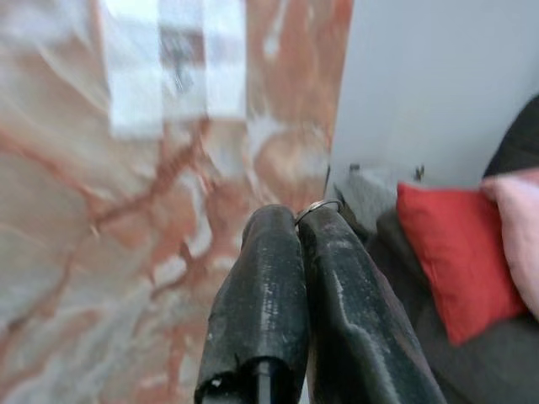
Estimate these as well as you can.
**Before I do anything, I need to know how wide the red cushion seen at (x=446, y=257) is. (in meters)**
The red cushion seen at (x=446, y=257) has a width of 0.194 meters.

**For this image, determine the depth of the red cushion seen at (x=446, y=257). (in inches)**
The depth of the red cushion seen at (x=446, y=257) is 31.6 inches.

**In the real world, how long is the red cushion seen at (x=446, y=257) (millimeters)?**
The estimated length of the red cushion seen at (x=446, y=257) is 347 millimeters.

